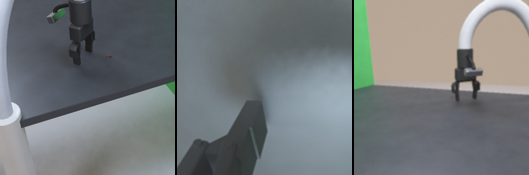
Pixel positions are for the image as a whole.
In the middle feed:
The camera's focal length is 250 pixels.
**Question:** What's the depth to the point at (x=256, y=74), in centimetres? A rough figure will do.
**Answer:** 14 centimetres

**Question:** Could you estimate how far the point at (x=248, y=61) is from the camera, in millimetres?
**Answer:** 138 millimetres

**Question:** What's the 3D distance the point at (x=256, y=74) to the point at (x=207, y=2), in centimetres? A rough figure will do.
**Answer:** 5 centimetres

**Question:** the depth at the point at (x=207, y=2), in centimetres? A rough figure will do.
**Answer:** 13 centimetres

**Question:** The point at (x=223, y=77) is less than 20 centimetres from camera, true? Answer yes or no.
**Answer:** Yes

